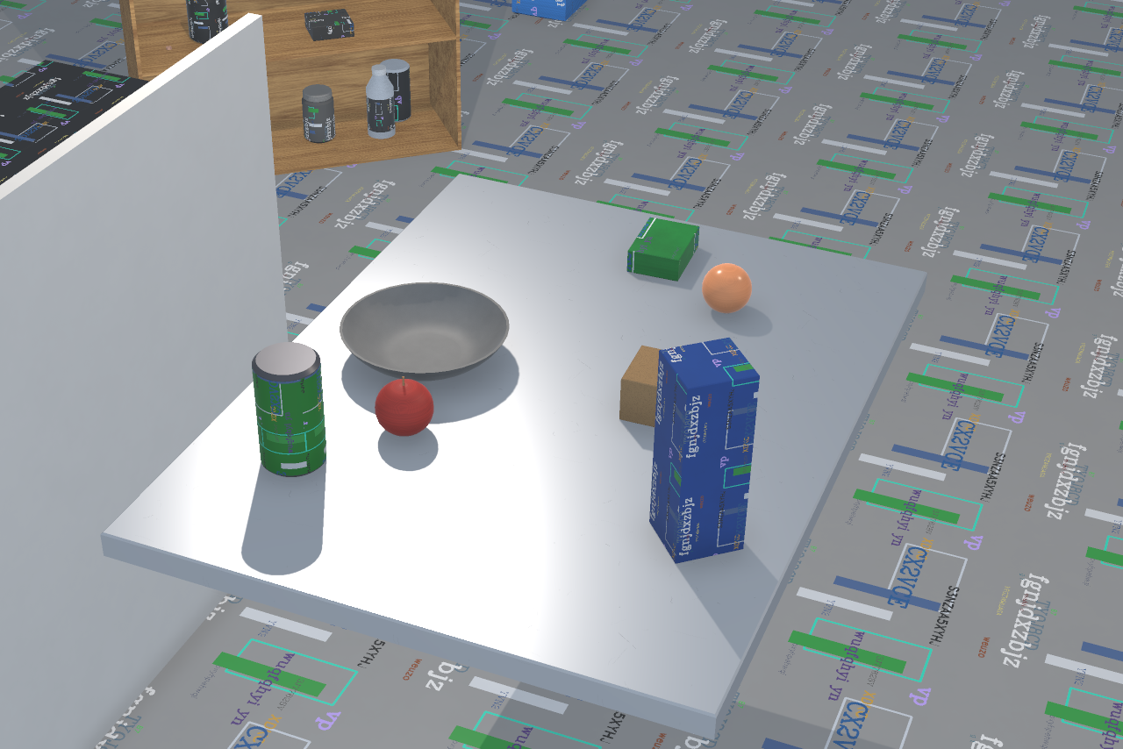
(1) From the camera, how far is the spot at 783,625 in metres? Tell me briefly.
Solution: 2.57 meters.
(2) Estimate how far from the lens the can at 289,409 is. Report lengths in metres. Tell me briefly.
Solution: I'd say 1.73 meters.
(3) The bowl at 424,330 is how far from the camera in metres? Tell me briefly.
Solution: Roughly 2.00 meters from the viewpoint.
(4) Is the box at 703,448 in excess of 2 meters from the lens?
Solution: No
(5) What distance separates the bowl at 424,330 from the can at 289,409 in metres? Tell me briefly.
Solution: Approximately 0.30 meters.
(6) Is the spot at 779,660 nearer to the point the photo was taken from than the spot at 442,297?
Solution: No
